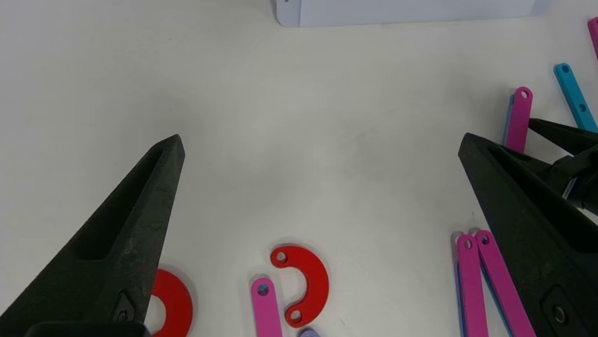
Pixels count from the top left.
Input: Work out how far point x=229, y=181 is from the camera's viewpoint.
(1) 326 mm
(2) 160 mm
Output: (1) 326 mm
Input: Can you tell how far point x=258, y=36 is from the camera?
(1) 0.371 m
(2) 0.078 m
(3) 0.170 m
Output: (1) 0.371 m
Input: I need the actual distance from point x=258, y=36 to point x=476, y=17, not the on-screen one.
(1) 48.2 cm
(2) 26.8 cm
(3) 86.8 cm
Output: (2) 26.8 cm
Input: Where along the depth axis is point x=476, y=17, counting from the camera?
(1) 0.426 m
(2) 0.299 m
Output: (1) 0.426 m
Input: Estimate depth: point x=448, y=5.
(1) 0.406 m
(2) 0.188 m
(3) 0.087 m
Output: (1) 0.406 m
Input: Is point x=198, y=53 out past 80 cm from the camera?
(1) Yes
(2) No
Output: (2) No
